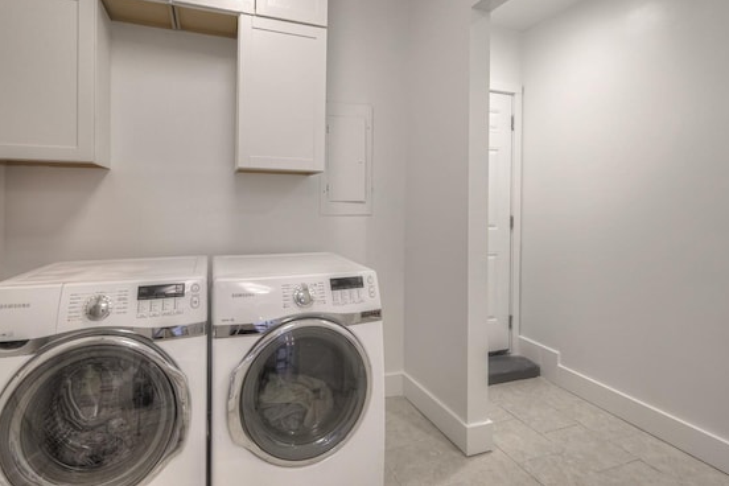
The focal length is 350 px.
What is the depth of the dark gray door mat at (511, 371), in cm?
255.3
